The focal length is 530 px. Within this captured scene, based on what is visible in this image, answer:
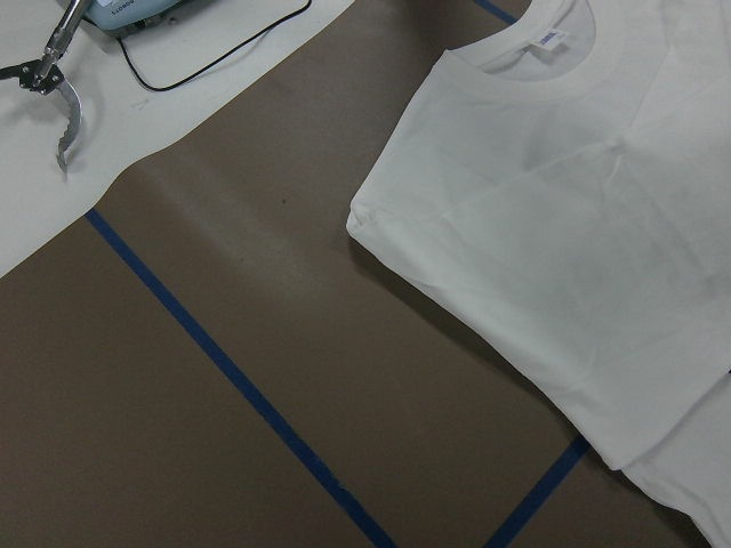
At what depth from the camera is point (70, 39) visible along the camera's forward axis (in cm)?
62.8

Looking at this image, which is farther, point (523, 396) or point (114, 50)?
point (114, 50)

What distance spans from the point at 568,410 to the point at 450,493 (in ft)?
0.312

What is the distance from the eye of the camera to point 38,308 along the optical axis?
41.4 centimetres

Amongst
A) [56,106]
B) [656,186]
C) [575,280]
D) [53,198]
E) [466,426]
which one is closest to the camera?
[466,426]

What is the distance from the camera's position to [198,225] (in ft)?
1.420

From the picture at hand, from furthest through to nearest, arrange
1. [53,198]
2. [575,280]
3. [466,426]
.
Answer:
1. [53,198]
2. [575,280]
3. [466,426]

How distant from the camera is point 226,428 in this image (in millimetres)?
368

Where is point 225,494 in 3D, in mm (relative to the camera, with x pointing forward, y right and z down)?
(351, -93, 144)

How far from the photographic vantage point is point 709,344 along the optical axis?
0.361m

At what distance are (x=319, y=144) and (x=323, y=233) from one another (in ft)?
0.283

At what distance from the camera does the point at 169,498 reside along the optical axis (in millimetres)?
353

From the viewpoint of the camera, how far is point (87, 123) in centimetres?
61.9

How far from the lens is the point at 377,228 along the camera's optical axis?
417 mm

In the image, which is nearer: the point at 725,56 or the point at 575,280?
the point at 575,280

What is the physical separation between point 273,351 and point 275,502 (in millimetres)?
102

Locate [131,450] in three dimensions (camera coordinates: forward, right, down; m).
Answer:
(0.367, -0.162, 0.120)

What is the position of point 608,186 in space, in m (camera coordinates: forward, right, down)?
(0.419, 0.191, -0.071)

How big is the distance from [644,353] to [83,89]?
0.660 meters

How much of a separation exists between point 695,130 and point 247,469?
1.427ft

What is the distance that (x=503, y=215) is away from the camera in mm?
416

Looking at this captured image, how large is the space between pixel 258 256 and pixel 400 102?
186 mm
